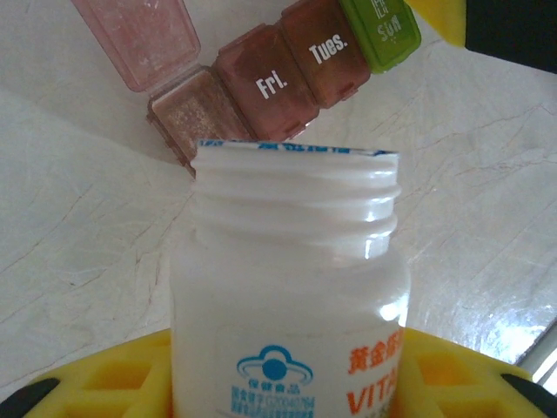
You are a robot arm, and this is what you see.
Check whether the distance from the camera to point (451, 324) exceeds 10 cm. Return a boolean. true
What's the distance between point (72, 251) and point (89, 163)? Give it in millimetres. 34 mm
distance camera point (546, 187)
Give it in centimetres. 23.2 cm
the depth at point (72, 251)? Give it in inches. 5.1 in
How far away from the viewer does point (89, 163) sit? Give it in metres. 0.127 m
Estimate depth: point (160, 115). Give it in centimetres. 11.5 cm
